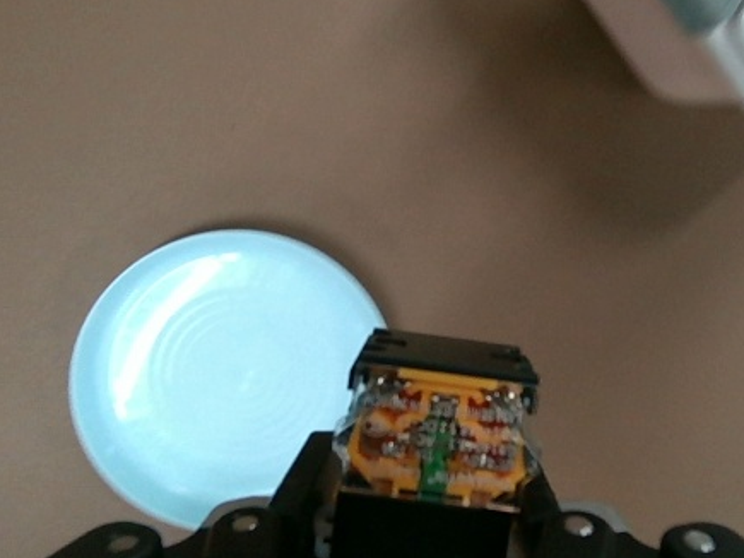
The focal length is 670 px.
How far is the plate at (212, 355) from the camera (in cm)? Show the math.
True size ≈ 18.1 cm
Edges: (107, 480), (317, 251)
Size in pixels = √((317 − 107)² + (480 − 251)²) = 311 px
Distance = focal length × true size / size in pixels = 670 × 18.1 / 311 = 39.0 cm
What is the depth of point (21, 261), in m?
0.378
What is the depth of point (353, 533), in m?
0.116
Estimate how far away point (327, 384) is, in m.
0.413
